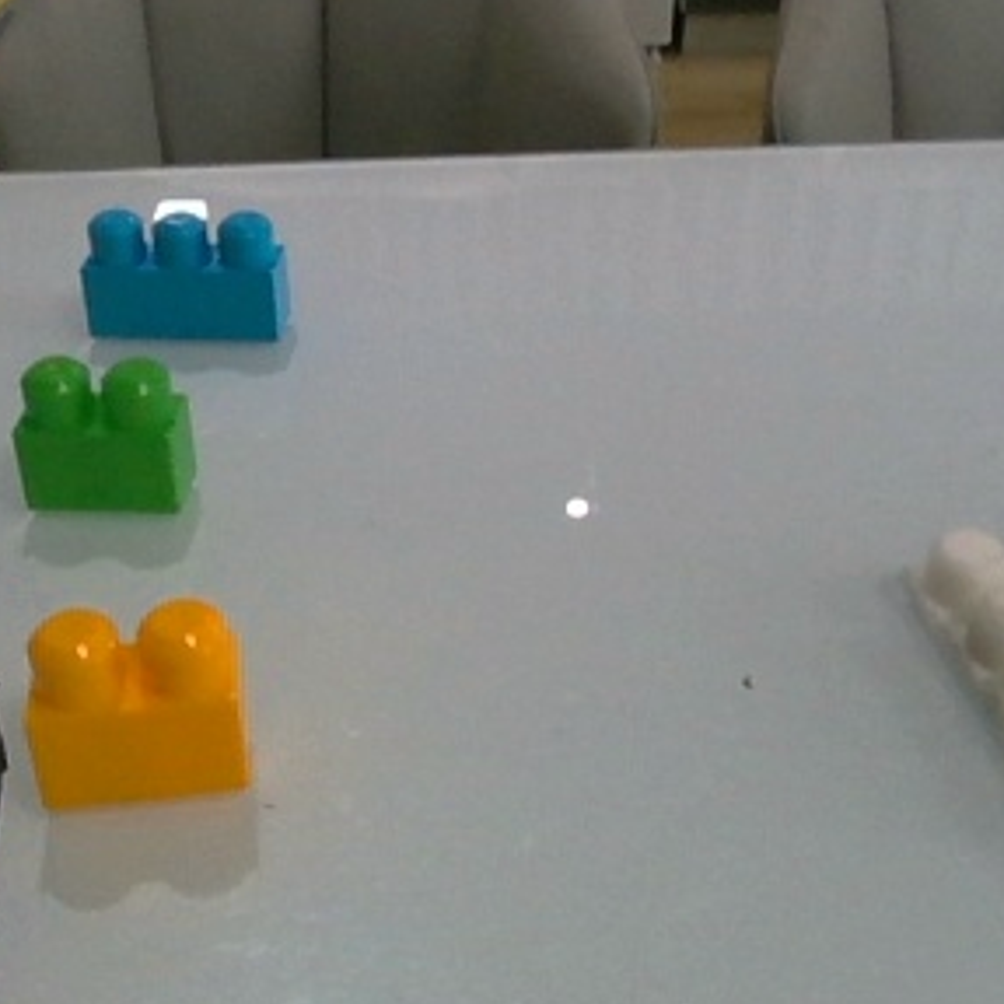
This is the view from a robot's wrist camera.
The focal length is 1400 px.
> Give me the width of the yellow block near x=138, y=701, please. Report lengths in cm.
roughly 6.4 centimetres
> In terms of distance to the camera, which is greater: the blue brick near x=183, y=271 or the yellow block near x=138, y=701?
the blue brick
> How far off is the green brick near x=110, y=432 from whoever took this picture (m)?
roughly 0.534 metres
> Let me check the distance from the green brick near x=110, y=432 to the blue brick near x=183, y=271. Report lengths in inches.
roughly 5.7 inches
